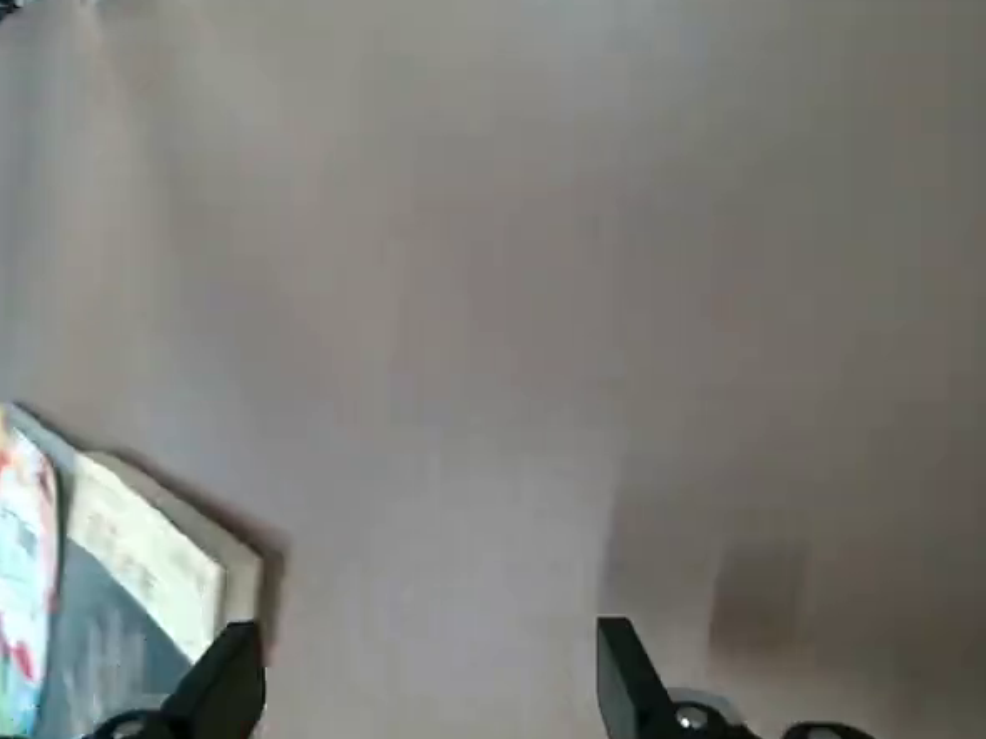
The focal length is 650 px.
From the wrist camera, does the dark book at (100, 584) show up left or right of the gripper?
It's left for the dark book at (100, 584).
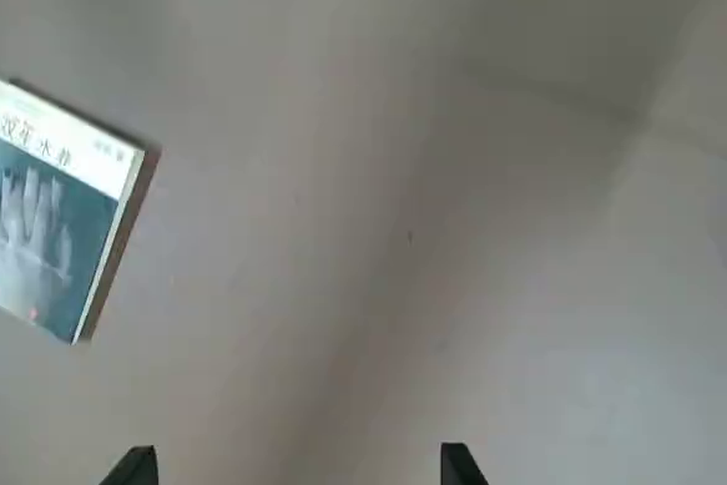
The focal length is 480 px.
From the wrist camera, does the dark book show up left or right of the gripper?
It's left for the dark book.
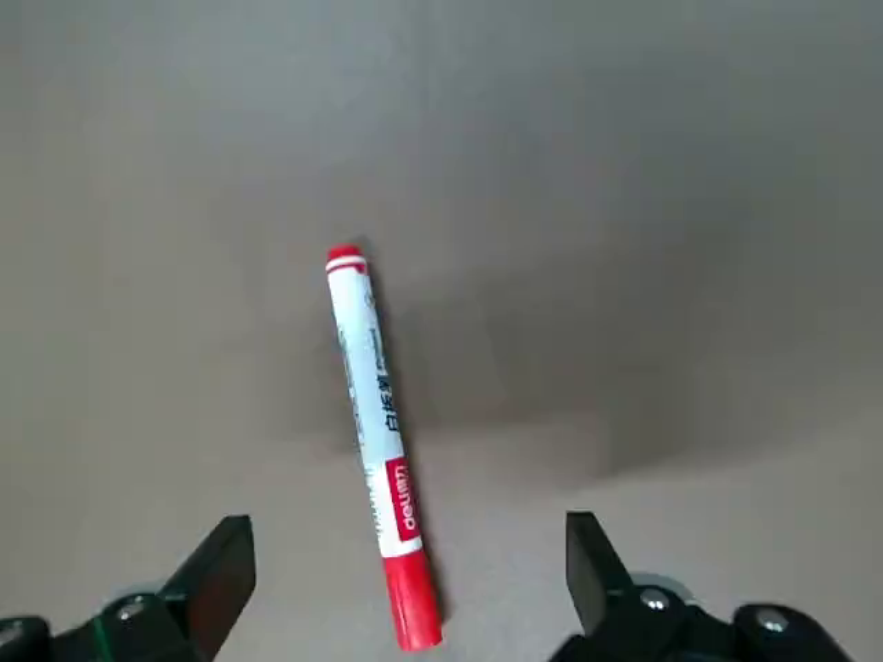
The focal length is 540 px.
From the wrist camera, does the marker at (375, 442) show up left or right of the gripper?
It's left for the marker at (375, 442).
